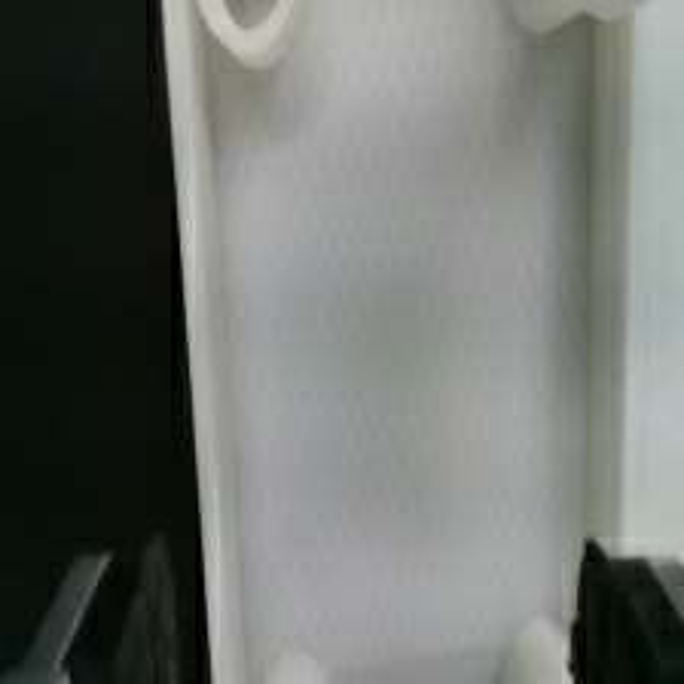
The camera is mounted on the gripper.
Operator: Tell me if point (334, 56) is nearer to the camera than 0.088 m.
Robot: No
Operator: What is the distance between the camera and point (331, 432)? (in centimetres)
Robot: 19.0 cm
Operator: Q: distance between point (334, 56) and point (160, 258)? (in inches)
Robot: 3.0 in
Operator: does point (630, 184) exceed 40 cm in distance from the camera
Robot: No
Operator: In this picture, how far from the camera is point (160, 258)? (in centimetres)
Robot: 18.2 cm
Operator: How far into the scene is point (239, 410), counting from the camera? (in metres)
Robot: 0.189 m
